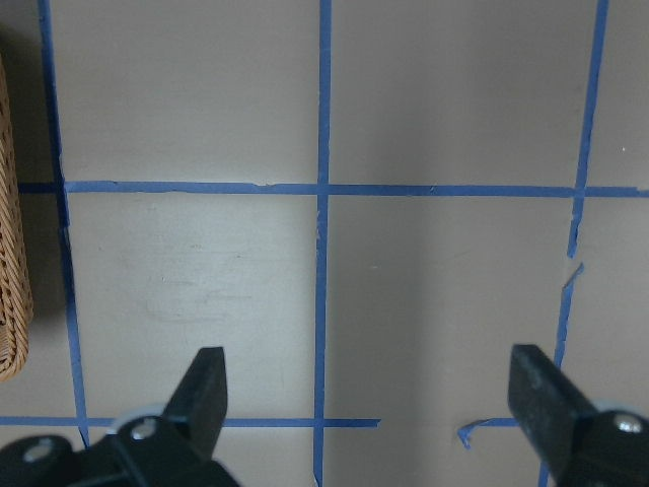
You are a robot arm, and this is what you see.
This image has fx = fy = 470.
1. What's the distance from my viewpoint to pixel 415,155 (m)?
Depth: 0.432 metres.
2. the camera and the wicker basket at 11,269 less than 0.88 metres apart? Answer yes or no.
Yes.
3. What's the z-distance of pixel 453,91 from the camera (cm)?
I'd say 42.1 centimetres.
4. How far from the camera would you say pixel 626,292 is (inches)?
Roughly 18.3 inches from the viewpoint.
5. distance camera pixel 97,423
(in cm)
It's 48.1 centimetres away.
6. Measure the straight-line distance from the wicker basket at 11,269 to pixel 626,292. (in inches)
roughly 21.7 inches
